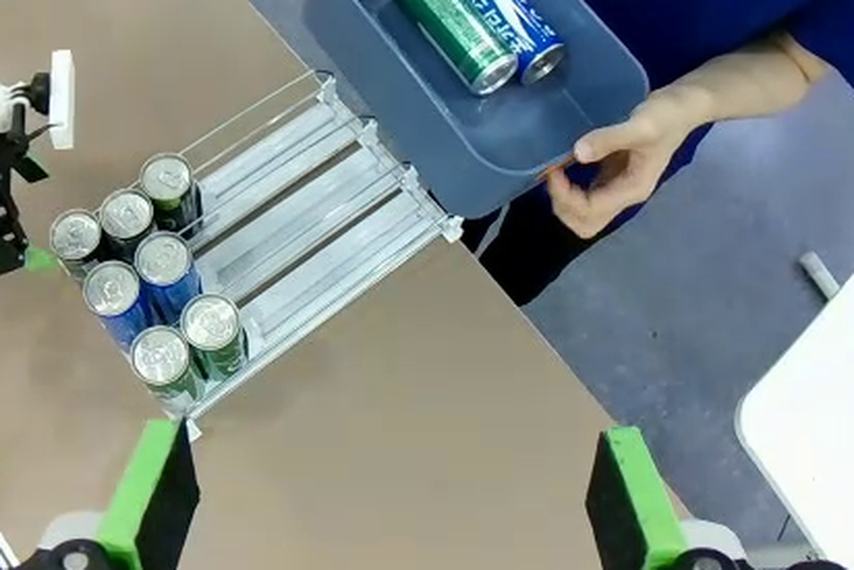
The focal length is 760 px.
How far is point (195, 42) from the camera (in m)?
0.966
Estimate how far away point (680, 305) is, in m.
1.718
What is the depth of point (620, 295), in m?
1.736
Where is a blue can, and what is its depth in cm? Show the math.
Location: (166, 268)
Edge pixels: (144, 287), (193, 266)
Size in the image = √((193 - 144)² + (287 - 266)²) = 53 px
True size ≈ 5.0 cm
Depth = focal length · true size / size in the image = 760 · 5.0 / 53 = 71.7 cm
